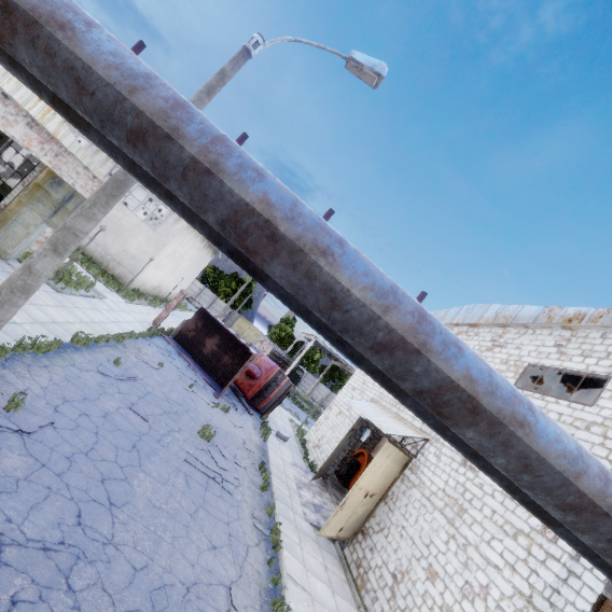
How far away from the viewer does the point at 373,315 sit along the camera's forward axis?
2.39 metres

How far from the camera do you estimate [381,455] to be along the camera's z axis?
12.1m

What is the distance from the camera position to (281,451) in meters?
18.9

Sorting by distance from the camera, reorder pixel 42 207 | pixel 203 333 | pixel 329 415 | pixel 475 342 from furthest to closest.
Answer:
pixel 329 415 → pixel 203 333 → pixel 475 342 → pixel 42 207

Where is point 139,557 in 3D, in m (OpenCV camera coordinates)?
(-2.96, 4.46, 6.05)

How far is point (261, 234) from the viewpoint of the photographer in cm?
232

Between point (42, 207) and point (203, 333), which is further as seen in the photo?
point (203, 333)

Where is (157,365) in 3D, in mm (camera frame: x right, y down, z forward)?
(-6945, 2788, 15941)

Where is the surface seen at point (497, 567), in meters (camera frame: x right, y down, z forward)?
(4.57, 6.25, 8.40)

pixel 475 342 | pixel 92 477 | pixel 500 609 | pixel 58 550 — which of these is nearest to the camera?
pixel 58 550

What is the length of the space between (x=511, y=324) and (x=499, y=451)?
13.5 m

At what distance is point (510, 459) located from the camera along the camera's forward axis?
2.58 metres

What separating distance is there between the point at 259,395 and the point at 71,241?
18.9 meters

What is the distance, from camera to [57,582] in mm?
4689

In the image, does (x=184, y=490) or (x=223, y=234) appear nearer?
(x=223, y=234)

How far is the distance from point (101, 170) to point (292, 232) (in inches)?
1198

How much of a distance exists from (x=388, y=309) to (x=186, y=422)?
12218 millimetres

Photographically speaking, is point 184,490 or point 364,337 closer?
point 364,337

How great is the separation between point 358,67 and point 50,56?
6648mm

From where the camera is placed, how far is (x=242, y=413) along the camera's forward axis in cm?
2002

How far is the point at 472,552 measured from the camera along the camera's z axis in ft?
30.0

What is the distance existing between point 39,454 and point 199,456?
541 centimetres

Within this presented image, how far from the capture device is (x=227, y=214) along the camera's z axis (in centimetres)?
233
